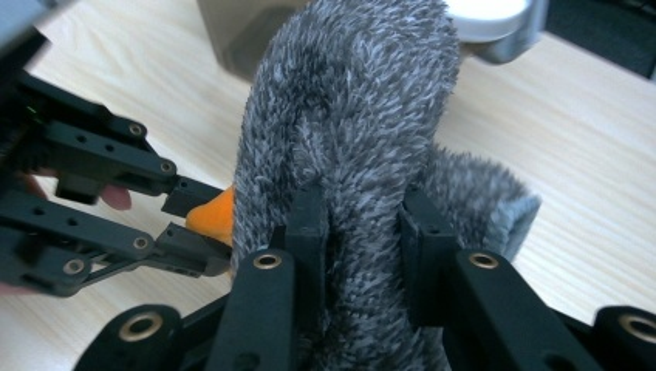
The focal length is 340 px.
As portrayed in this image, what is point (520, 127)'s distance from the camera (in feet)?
1.034

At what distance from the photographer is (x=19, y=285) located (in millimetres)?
110

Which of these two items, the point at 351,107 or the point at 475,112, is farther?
the point at 475,112

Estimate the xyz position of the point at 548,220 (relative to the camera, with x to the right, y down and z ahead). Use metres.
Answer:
(0.180, 0.027, 0.270)

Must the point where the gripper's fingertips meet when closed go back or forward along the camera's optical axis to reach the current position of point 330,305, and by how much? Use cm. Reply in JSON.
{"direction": "back", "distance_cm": 2.6}

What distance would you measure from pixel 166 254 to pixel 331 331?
0.275ft

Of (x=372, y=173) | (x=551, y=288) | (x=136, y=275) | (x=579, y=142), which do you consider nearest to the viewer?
(x=372, y=173)

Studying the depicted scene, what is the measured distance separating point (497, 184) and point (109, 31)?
0.368 metres

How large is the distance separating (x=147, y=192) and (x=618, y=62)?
193.5 cm

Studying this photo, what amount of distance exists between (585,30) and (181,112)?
1936mm

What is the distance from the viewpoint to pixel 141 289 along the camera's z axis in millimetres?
210

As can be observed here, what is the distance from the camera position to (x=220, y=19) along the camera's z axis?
25.4 cm

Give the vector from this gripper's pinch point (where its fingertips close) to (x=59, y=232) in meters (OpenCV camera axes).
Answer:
(-0.101, 0.008, 0.002)

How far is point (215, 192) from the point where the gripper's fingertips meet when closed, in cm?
8.7

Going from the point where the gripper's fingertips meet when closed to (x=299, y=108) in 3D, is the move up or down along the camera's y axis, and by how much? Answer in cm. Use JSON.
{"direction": "up", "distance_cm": 3.0}

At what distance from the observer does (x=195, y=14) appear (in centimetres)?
34.2

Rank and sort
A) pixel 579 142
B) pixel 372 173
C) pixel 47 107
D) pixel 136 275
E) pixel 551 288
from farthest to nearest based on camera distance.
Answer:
pixel 579 142 → pixel 551 288 → pixel 136 275 → pixel 47 107 → pixel 372 173

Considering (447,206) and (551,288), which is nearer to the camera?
(447,206)

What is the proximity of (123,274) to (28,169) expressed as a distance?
0.107 meters

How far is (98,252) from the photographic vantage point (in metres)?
0.123

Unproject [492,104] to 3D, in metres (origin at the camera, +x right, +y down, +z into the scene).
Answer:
(0.162, -0.080, 0.326)

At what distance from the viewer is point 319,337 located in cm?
8.7

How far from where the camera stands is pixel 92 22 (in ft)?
1.050

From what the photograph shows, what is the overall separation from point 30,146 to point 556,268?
1.052 ft

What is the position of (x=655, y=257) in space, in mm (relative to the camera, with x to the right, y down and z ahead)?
(260, 56, 265)

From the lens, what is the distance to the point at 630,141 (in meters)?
0.324
